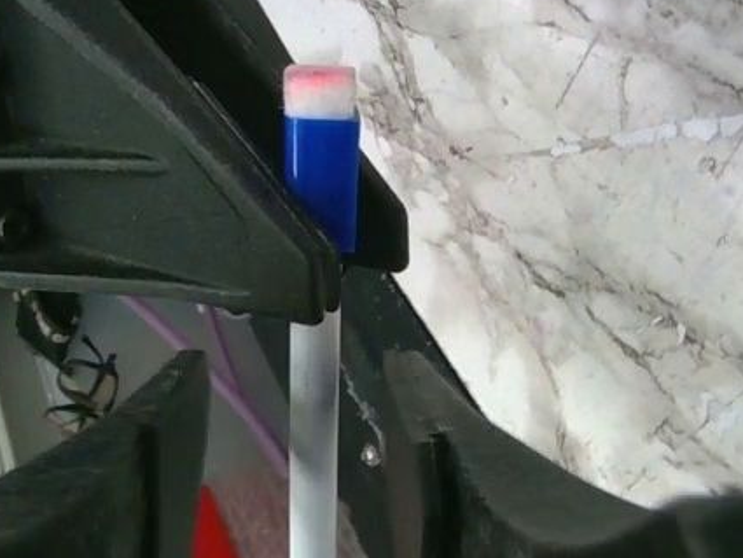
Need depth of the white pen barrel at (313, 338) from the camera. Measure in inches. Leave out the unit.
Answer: 5.4
